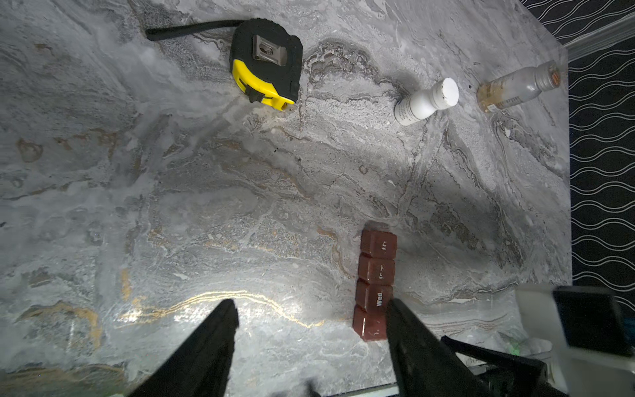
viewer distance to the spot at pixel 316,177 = 26.0 centimetres
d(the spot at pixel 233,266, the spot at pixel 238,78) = 17.0 centimetres
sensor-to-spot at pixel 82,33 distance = 17.9 centimetres
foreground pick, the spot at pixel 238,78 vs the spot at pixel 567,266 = The spot at pixel 238,78
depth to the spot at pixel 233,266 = 21.5 centimetres
